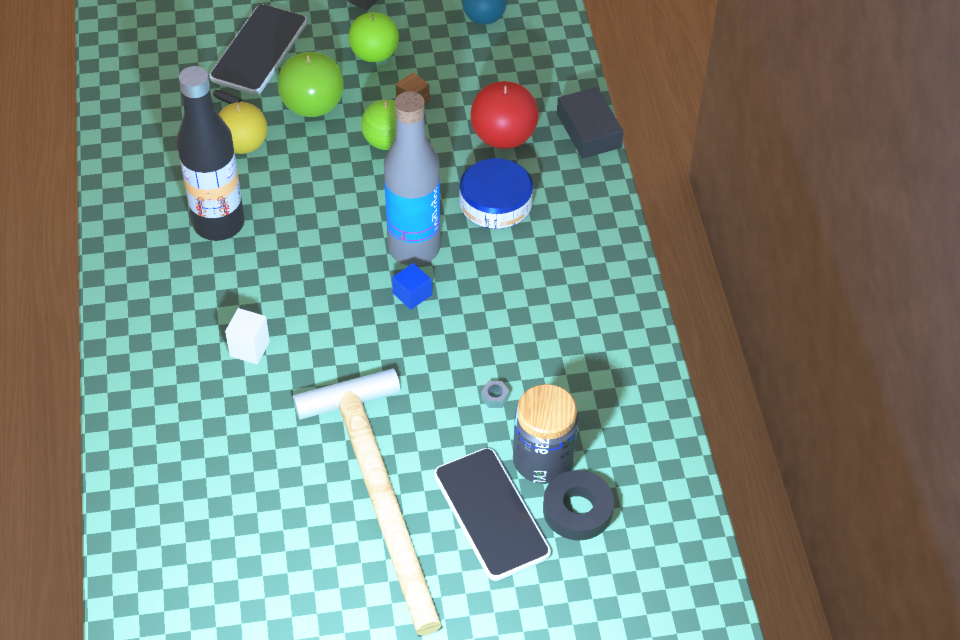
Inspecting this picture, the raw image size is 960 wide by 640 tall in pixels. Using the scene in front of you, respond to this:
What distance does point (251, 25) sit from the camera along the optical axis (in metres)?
2.093

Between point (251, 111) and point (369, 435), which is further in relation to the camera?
point (251, 111)

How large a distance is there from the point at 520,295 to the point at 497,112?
229 mm

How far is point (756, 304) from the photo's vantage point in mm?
2768

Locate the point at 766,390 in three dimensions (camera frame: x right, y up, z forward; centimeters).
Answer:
(47.9, -11.8, 276.9)

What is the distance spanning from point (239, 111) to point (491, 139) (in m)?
0.296

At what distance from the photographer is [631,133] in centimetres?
320.5

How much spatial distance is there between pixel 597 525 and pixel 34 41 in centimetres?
211.5

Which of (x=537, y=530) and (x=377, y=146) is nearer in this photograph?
(x=537, y=530)

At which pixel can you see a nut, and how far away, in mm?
(495, 400), 1744 mm

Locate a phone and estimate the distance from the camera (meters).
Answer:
(492, 514), 1.667 meters

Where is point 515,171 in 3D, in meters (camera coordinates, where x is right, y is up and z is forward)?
(0.041, 0.171, 1.912)

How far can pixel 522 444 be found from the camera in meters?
1.653

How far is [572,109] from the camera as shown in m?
1.980

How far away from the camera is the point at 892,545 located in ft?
7.333

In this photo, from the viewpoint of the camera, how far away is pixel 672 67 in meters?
3.316

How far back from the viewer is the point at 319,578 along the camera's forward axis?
5.348ft

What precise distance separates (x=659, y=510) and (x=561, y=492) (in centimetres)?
10.2

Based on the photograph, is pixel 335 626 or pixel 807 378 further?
pixel 807 378
